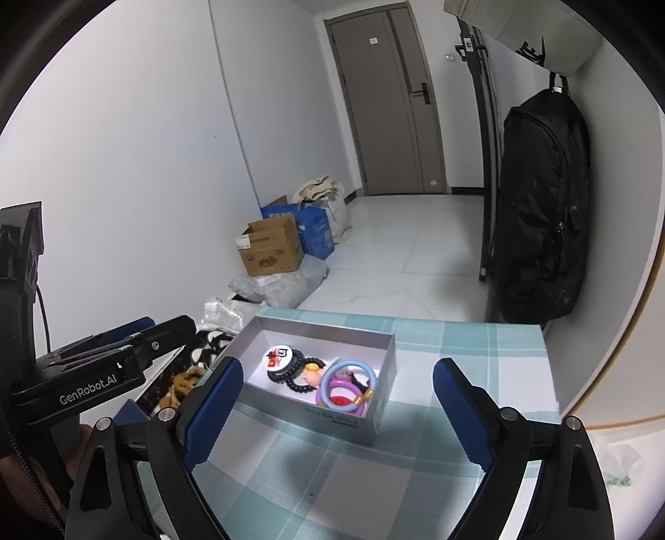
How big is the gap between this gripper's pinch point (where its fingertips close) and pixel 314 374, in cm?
14.5

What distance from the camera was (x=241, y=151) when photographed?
1.130 meters

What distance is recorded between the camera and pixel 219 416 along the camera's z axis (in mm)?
79

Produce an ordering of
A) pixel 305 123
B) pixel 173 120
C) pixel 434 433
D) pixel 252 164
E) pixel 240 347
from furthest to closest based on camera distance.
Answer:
pixel 305 123, pixel 252 164, pixel 173 120, pixel 240 347, pixel 434 433

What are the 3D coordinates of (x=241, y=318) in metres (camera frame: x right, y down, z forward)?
(-0.409, 0.129, 1.021)

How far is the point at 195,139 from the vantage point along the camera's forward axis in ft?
2.845

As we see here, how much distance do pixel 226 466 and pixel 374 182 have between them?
257.4 centimetres

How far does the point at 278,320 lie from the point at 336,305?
80.5cm

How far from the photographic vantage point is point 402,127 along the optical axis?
1958 millimetres

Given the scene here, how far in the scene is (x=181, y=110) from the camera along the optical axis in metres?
0.750

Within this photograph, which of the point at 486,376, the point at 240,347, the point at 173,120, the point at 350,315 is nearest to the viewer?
the point at 486,376

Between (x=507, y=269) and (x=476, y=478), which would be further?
(x=507, y=269)

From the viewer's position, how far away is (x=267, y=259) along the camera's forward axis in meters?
1.140

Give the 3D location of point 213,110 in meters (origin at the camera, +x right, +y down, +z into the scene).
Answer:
(-0.601, -0.851, 0.899)

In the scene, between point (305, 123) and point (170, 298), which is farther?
point (305, 123)

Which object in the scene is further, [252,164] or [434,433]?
[252,164]

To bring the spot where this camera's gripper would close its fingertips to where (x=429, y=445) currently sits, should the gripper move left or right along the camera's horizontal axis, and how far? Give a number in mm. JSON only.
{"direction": "right", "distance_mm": 82}

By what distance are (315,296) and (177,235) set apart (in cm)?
68.5

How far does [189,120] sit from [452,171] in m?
2.104

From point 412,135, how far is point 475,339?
227.6 centimetres

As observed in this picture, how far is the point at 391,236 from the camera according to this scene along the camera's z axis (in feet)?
5.209

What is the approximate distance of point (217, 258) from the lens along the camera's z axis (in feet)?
3.593

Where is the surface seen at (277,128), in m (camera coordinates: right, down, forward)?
(-0.385, -0.997, 1.349)

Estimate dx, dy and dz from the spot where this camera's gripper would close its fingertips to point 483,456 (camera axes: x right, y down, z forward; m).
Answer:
(0.044, 0.016, -0.072)

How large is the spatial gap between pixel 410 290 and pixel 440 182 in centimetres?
157.3

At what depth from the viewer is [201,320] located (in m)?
1.037

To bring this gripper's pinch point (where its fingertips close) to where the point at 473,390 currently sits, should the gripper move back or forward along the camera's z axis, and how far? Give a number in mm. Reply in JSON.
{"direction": "back", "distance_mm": 50}
